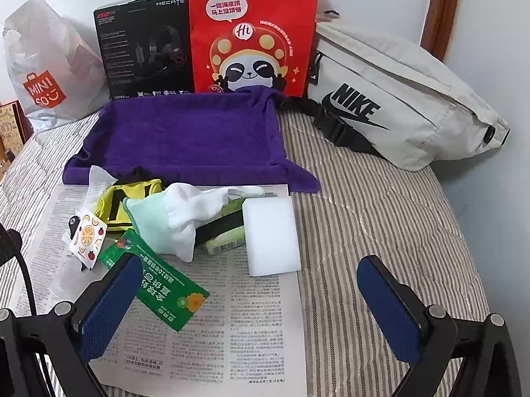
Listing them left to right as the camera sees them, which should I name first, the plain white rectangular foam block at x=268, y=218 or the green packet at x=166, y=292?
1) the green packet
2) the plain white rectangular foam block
1)
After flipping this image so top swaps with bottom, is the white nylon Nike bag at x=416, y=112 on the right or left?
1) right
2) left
1)
